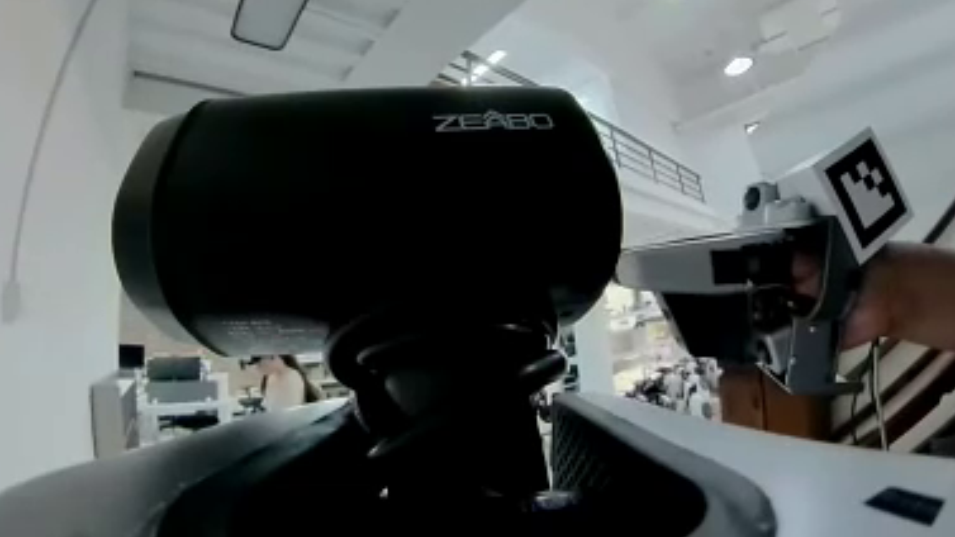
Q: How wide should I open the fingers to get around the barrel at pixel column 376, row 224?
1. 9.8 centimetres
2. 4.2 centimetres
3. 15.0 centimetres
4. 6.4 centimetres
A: 4.
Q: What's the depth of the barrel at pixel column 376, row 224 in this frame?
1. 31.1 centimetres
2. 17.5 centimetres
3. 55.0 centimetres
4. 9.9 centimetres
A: 4.
